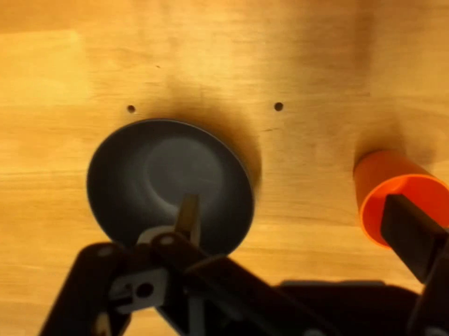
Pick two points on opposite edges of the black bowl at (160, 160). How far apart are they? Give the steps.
True size ≈ 16.9 cm
Opposite edges: (87, 178), (252, 191)
Apparent size = sqrt((252 - 87)^2 + (191 - 178)^2) = 166 px
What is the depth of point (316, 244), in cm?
41.9
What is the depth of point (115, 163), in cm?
36.7
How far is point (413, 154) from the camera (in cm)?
35.7
